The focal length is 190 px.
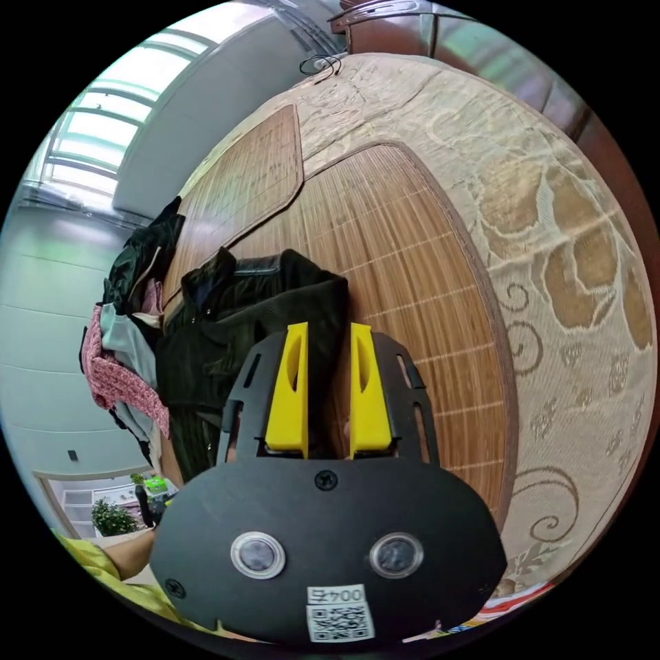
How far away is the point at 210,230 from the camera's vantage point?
1.377ft

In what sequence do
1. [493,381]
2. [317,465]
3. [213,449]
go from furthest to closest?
1. [213,449]
2. [493,381]
3. [317,465]

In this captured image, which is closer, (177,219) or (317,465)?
(317,465)

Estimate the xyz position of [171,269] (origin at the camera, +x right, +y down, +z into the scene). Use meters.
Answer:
(-0.616, -0.241, 0.557)

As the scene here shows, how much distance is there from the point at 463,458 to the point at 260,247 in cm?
41.6

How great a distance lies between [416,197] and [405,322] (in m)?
0.157

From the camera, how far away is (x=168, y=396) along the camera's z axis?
0.414 m

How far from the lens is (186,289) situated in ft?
1.237

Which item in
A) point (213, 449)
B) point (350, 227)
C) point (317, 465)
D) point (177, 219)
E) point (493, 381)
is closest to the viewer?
point (317, 465)

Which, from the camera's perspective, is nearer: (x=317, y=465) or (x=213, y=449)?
(x=317, y=465)

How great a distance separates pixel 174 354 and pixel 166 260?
462 mm

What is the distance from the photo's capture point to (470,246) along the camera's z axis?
6.16 inches

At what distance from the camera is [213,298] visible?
0.331m

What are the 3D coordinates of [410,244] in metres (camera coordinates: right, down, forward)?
(0.089, -0.099, 0.191)

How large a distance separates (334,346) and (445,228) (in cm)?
18.3

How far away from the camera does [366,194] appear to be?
22.1cm

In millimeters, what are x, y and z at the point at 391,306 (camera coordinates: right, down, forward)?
(64, -28, 198)

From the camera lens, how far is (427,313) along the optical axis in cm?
17.9

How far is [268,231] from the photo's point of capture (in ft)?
0.992

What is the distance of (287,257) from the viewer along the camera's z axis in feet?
0.762

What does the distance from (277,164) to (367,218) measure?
0.312 metres

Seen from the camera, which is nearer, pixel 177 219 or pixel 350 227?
pixel 350 227

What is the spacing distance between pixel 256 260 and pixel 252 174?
0.308 meters
